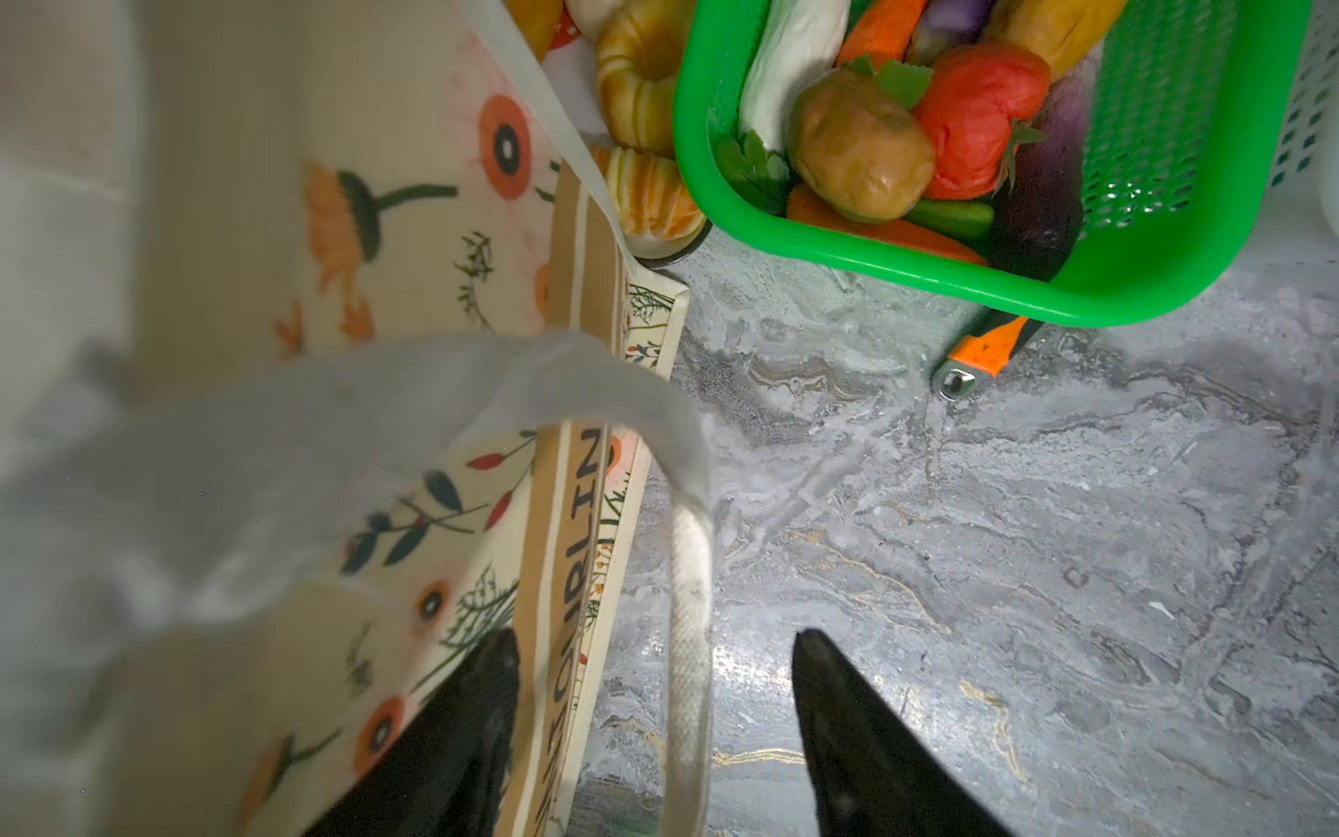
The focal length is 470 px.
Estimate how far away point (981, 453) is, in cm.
30.3
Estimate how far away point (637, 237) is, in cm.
32.1
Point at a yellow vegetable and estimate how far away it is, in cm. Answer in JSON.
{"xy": [1053, 36], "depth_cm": 25.3}
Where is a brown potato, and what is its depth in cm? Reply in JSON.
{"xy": [862, 152], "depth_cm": 23.6}
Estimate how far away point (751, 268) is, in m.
0.33
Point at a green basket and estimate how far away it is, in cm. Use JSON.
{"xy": [1197, 59], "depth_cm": 23.4}
